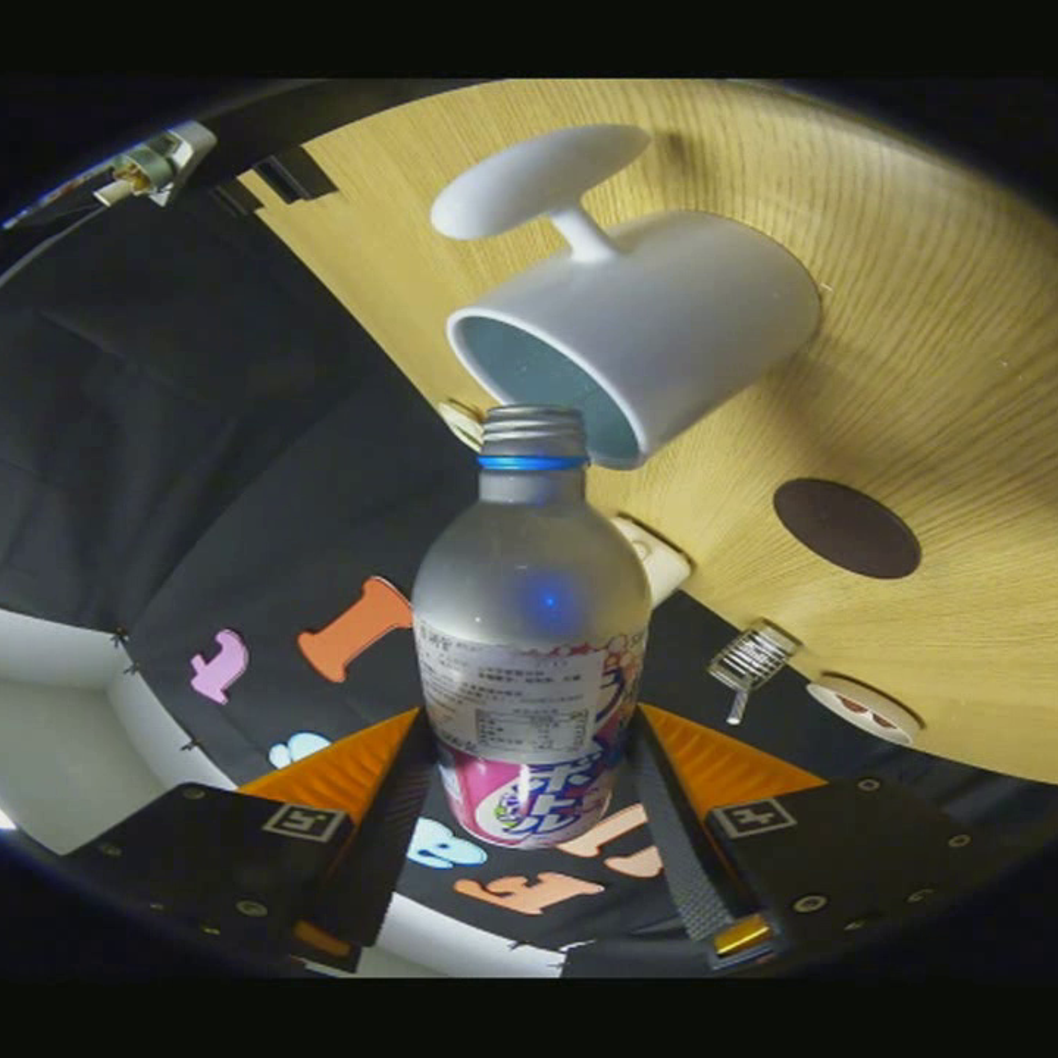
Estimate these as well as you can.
[request] I'm about to grab the frosted bottle at x=534, y=619. How wide is it? Answer in a sentence.
[reply] The width across the frosted bottle at x=534, y=619 works out to 0.06 meters.
[request] How far away does the frosted bottle at x=534, y=619 sit from the point where this was shot? Answer in a sentence.
[reply] The estimated depth of the frosted bottle at x=534, y=619 from the camera is 0.10 meters.
[request] Camera-to-round dark brown coaster at x=847, y=528 range? Answer in a sentence.
[reply] From where the picture was taken, the round dark brown coaster at x=847, y=528 is about 0.19 meters away.
